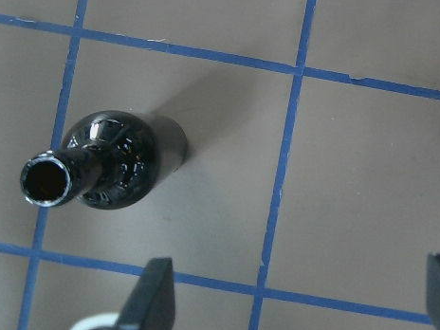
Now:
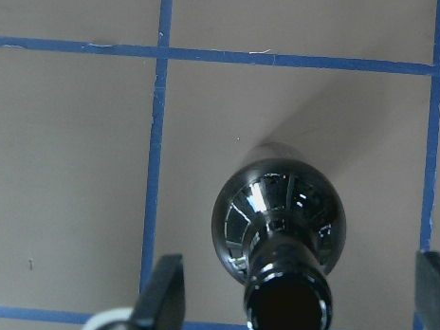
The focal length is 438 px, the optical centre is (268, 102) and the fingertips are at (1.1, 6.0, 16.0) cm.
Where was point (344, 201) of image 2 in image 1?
[211, 168]
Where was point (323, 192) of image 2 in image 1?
[146, 141]
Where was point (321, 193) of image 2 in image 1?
[144, 142]
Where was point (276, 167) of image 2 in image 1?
[119, 117]
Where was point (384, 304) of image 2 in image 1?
[234, 256]
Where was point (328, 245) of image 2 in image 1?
[139, 176]
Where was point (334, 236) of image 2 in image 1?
[148, 172]
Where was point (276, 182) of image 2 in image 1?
[112, 126]
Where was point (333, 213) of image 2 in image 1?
[150, 157]
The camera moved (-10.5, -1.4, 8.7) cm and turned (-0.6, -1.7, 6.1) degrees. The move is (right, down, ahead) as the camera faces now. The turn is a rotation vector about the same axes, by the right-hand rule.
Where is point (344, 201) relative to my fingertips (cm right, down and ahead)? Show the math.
Same point in image 1: (211, 168)
Lens distortion: small
With the camera's turn undone = (211, 168) rotated by (0.6, 1.7, -6.1) degrees = (231, 168)
Disparity in x = 231 - 344 = -113 px
Pixels from centre = 231 - 268 = -37 px
Depth = (focal length * move right - pixels from centre * move ahead) / disparity = (438 * (-10.5) - (-37) * 8.7) / (-113) = (-4599 - (-321.9)) / (-113) = -4277.1 / (-113) = 37.9 cm
Right of the camera = (x - centre x) * depth / focal length = (344 - 268) * 37.9 / 438 = 6.6 cm
Down from the camera = (y - centre y) * depth / focal length = (201 - 102) * 37.9 / 438 = 8.6 cm
Offset = (right, down, depth) - fingertips = (6.6, 8.6, 37.9) - (1.1, 6.0, 16.0) = (5.5, 2.6, 21.9) cm
If I closed now, would that point be between the fingertips? no
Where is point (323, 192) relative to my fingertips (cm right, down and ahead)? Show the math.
Same point in image 1: (146, 141)
Lens distortion: small
With the camera's turn undone = (146, 141) rotated by (0.6, 1.7, -6.1) degrees = (165, 148)
Disparity in x = 165 - 323 = -158 px
Pixels from centre = 165 - 268 = -103 px
Depth = (focal length * move right - pixels from centre * move ahead) / disparity = (438 * (-10.5) - (-103) * 8.7) / (-158) = (-4599 - (-896.1)) / (-158) = -3702.9 / (-158) = 23.4 cm
Right of the camera = (x - centre x) * depth / focal length = (323 - 268) * 23.4 / 438 = 2.9 cm
Down from the camera = (y - centre y) * depth / focal length = (192 - 102) * 23.4 / 438 = 4.8 cm
Offset = (right, down, depth) - fingertips = (2.9, 4.8, 23.4) - (1.1, 6.0, 16.0) = (1.8, -1.2, 7.4) cm
If I closed now, would that point be between the fingertips? no
